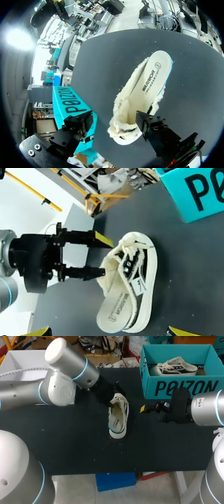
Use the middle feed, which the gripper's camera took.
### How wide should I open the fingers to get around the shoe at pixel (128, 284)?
Approximately 12.8 centimeters.

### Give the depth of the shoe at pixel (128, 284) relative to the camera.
Approximately 30.0 centimeters.

